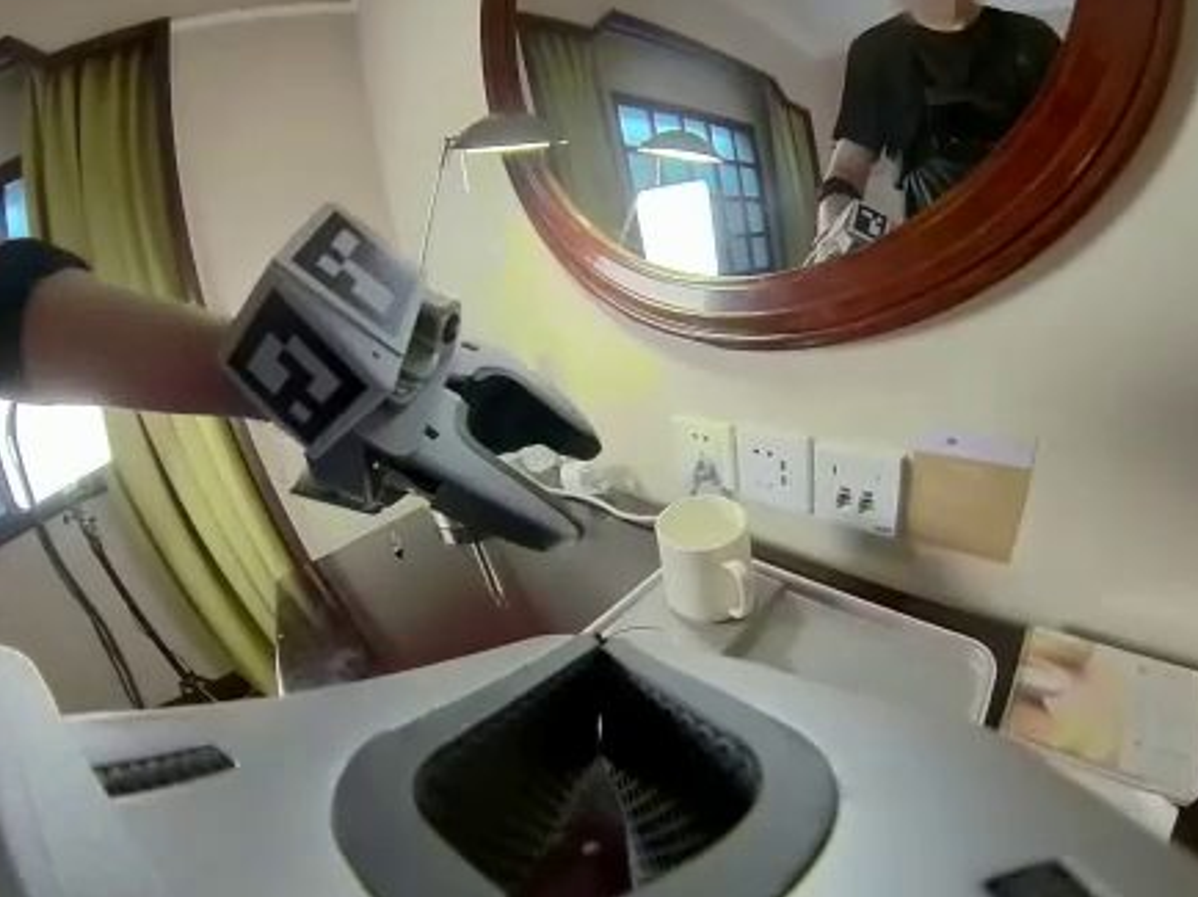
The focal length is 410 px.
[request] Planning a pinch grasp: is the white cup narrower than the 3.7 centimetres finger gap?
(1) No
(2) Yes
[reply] 1
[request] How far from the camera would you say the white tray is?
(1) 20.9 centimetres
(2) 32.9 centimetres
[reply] 2
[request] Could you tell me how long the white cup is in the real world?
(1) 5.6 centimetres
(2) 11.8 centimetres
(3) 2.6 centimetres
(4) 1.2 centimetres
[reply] 2
